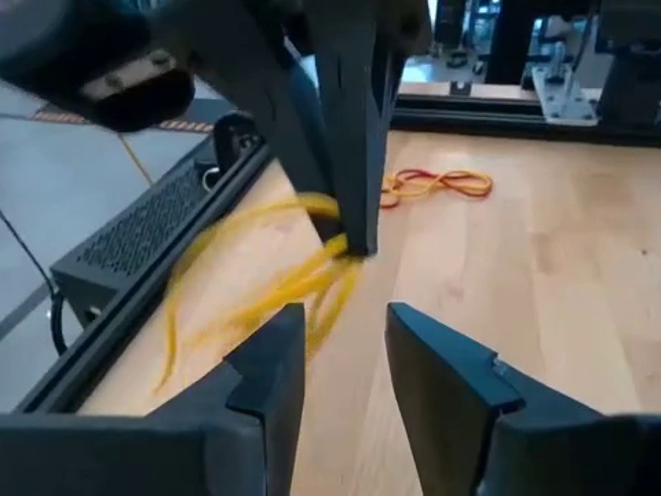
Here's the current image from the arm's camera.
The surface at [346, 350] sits 11 inches from the camera.
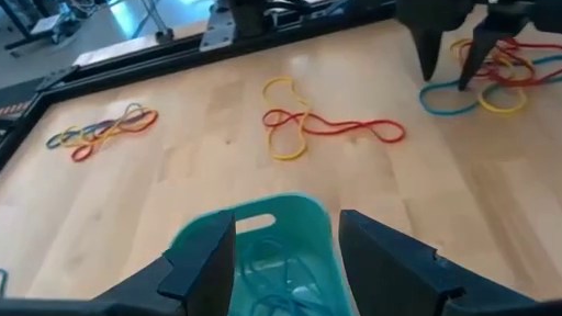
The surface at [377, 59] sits 17 inches from the camera.
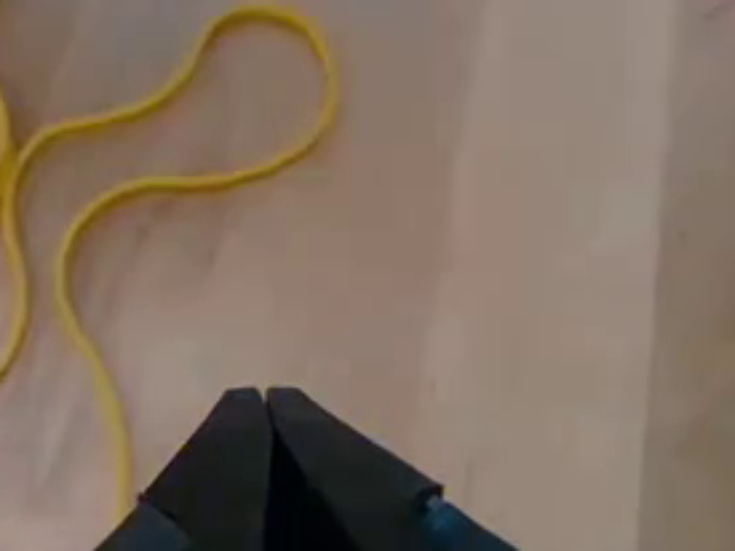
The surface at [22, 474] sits 6 inches from the camera.
